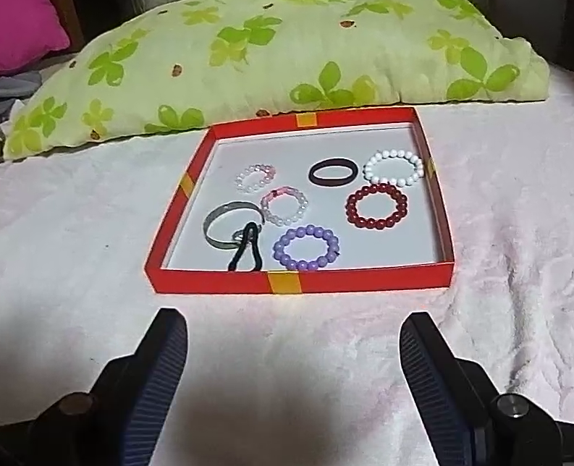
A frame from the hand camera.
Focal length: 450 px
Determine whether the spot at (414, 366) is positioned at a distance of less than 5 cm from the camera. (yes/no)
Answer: no
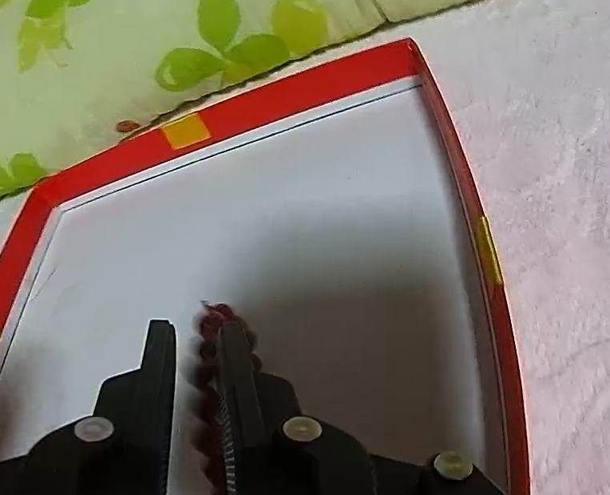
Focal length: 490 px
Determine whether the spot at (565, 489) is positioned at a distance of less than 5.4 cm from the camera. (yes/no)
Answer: no
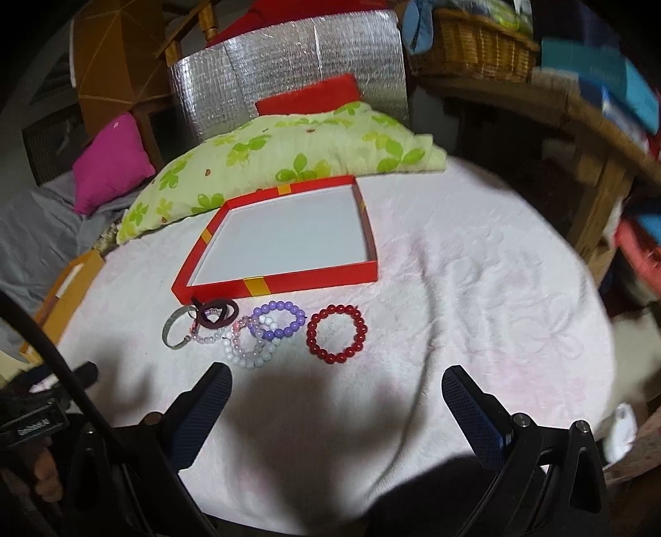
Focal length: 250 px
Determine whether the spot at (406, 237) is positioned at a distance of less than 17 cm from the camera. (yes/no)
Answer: no
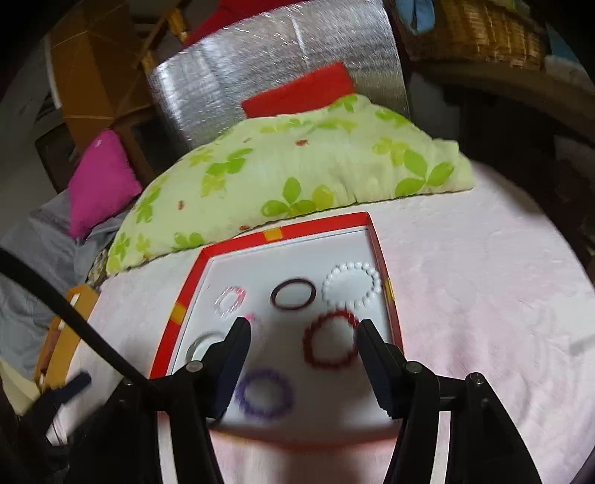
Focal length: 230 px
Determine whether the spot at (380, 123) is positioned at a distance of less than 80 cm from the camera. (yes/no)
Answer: yes
